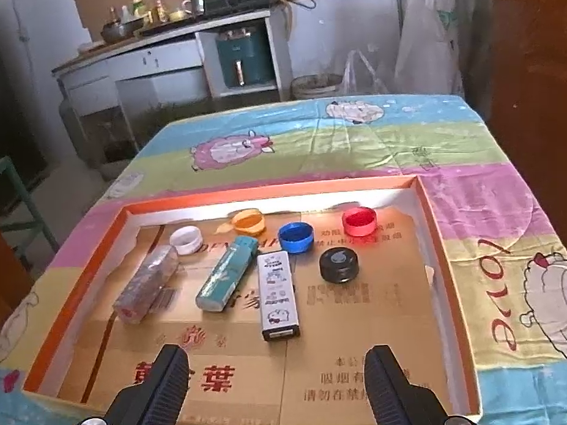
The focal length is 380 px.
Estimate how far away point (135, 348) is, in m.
0.266
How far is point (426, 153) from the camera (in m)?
0.418
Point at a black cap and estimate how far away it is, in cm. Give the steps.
Location: (339, 264)
Edges: (319, 265), (358, 265)
Size in pixels = 358 - 319 = 39 px
Real size: about 2.9 cm
Depth = focal length * real size / size in pixels = 380 * 2.9 / 39 = 28.3 cm
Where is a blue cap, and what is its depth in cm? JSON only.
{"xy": [294, 236], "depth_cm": 31.9}
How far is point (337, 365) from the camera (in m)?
0.233
